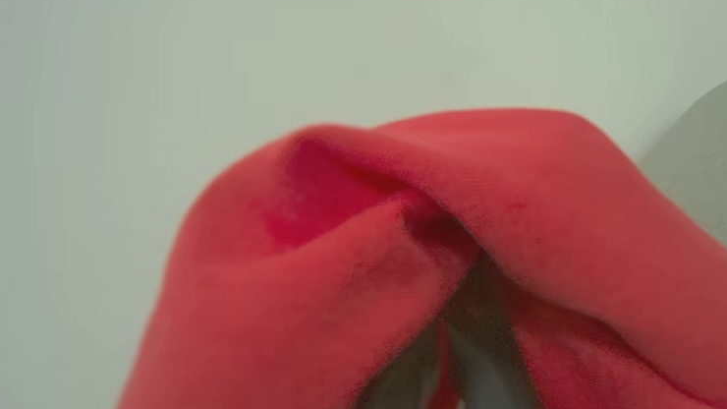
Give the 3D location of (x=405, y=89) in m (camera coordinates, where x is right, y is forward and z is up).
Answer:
(0.040, 0.440, 0.103)

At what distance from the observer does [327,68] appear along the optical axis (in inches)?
16.31

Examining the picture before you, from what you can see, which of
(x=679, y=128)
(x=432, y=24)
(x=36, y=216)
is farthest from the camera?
(x=679, y=128)

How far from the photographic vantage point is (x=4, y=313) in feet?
1.100

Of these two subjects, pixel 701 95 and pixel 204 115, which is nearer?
pixel 204 115

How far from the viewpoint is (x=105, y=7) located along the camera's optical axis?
0.354 m

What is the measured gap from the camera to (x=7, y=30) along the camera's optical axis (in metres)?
0.334

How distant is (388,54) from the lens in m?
0.436

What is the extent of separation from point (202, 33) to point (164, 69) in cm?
3.7

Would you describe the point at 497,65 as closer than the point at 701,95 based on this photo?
Yes

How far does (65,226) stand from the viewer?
0.348 meters

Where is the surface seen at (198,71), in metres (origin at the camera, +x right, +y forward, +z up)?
(-0.113, 0.377, 0.094)

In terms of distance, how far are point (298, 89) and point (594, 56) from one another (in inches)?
14.02

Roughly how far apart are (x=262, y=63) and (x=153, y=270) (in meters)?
0.171

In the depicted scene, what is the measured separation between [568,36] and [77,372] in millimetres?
543

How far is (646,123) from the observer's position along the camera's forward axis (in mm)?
566

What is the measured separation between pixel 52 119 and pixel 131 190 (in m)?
0.060

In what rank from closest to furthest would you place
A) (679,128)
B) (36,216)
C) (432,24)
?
(36,216), (432,24), (679,128)

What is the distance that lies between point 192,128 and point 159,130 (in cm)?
2.0

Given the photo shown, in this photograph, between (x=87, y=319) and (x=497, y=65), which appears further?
(x=497, y=65)

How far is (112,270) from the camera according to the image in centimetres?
35.9

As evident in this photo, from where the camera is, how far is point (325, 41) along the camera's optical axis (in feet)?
1.357

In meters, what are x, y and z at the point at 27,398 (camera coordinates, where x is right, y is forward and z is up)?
(-0.214, 0.340, -0.126)
